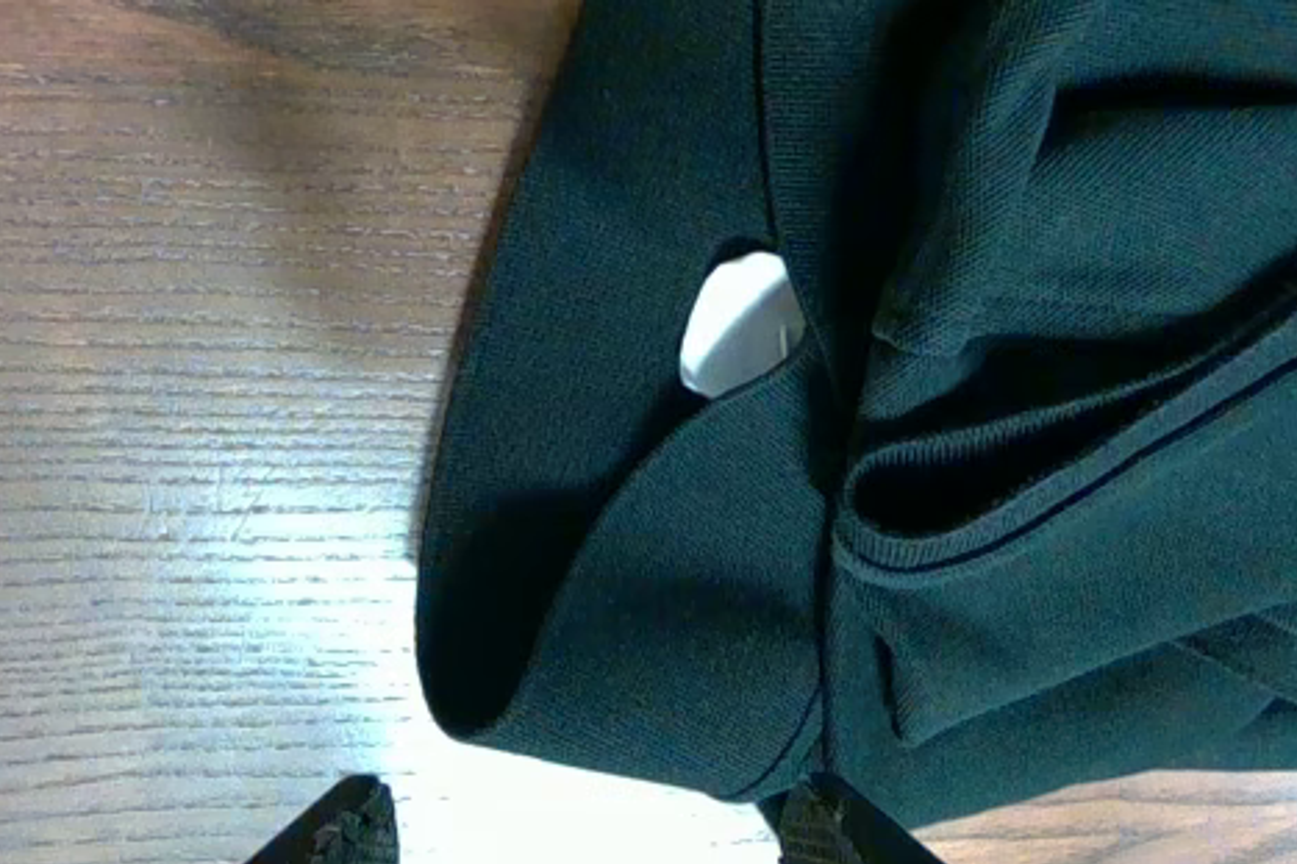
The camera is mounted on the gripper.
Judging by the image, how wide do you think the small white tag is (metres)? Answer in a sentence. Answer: From the image, the width of the small white tag is estimated at 0.023 meters.
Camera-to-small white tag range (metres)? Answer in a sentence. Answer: Looking through the camera, the small white tag is about 0.166 meters away.
